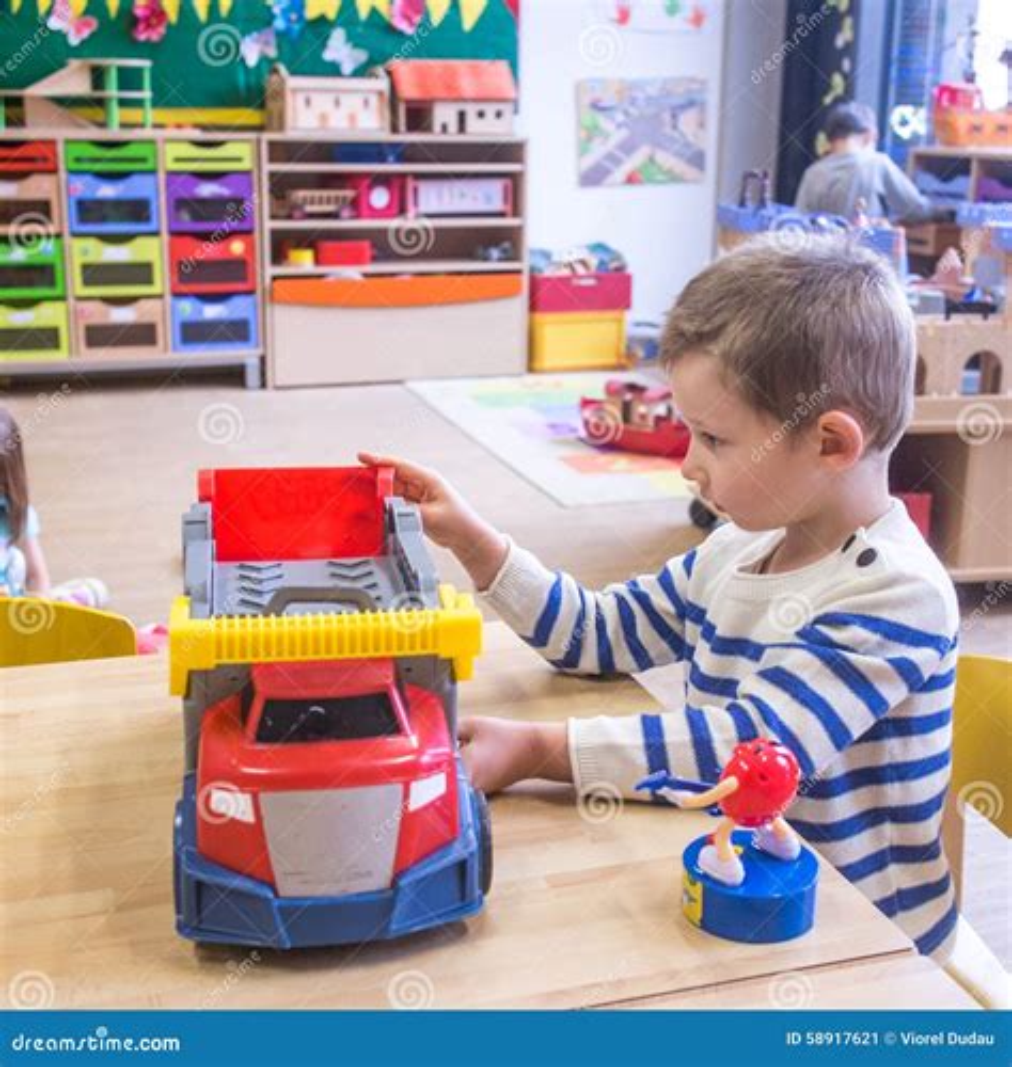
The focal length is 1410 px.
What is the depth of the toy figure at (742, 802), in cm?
67.0
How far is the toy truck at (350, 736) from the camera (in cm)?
64.6
